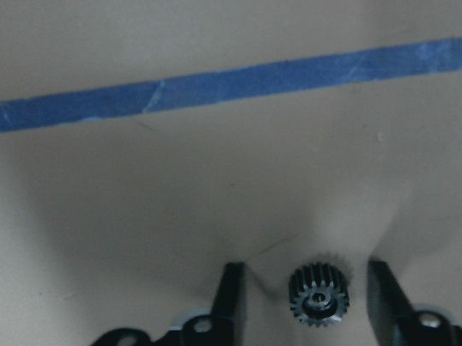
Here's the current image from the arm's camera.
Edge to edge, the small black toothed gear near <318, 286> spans 0.8 inches.
